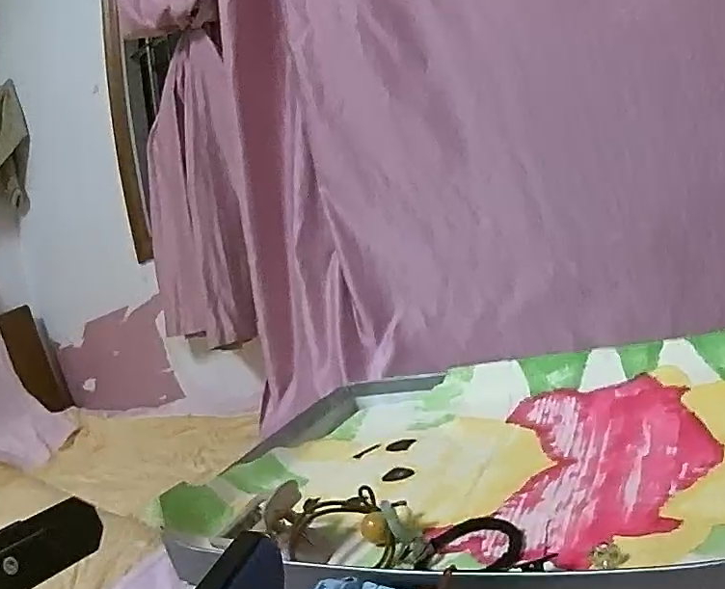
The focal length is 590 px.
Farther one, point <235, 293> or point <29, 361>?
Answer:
point <29, 361>
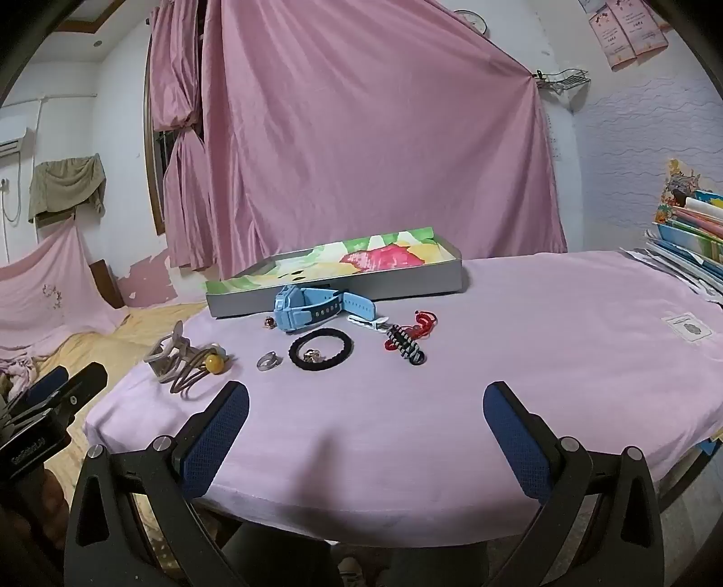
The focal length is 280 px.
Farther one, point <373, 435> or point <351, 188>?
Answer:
point <351, 188>
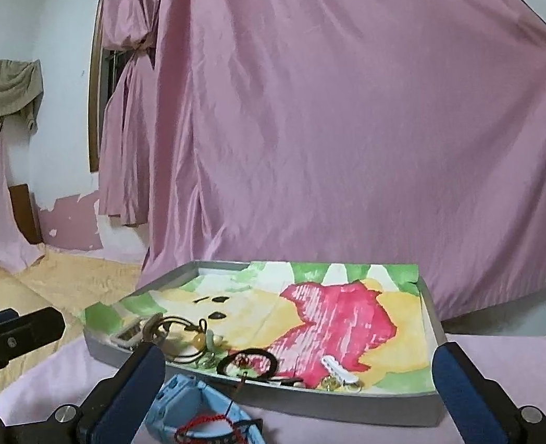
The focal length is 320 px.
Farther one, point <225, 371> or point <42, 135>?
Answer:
point <42, 135>
